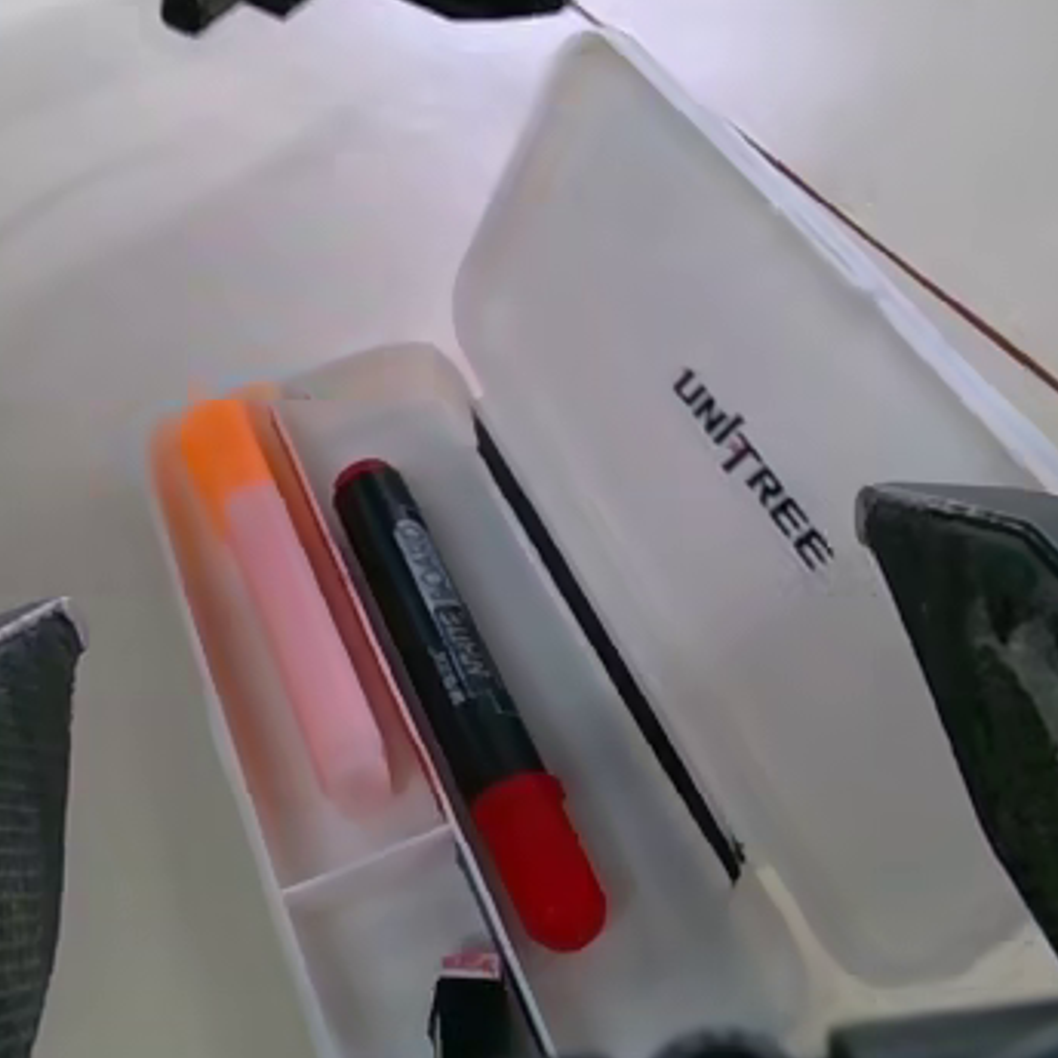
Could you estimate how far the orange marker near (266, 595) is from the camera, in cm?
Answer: 26.4
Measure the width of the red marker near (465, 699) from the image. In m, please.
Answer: 0.017
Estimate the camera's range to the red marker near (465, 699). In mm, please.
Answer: 248
